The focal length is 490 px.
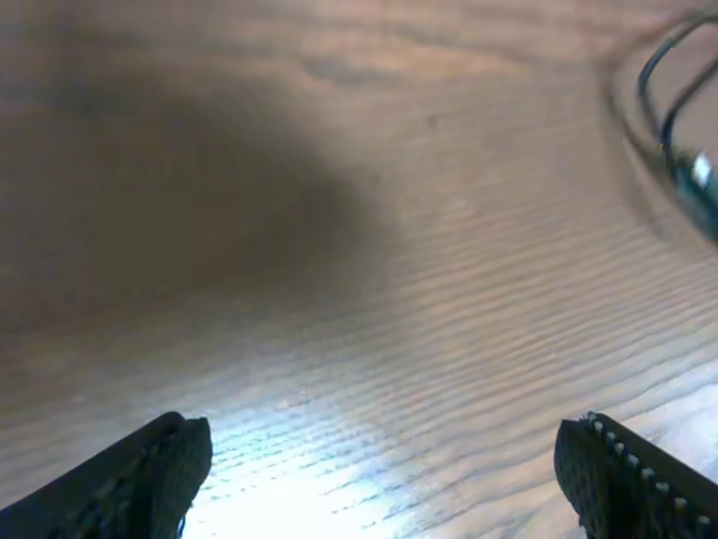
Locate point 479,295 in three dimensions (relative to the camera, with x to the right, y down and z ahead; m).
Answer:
(0.049, 0.011, 0.194)

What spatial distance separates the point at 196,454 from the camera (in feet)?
0.352

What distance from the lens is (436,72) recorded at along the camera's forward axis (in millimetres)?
197

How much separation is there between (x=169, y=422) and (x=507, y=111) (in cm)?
18.1

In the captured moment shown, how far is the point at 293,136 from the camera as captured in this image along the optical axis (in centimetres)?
17.3

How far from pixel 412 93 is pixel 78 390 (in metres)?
0.154

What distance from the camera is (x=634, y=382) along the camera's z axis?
0.718ft

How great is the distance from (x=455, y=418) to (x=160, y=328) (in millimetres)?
110

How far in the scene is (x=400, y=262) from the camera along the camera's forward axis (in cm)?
18.3

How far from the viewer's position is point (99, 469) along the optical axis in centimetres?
7.2

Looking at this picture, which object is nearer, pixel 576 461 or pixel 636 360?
pixel 576 461

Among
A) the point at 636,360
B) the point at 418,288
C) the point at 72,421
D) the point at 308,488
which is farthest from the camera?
the point at 636,360

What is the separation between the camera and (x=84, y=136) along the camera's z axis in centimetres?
15.1

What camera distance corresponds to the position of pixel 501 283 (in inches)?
7.81

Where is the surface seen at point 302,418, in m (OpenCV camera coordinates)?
(-0.019, 0.050, 0.165)

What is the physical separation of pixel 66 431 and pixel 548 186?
0.655ft

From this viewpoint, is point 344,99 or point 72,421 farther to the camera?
point 344,99
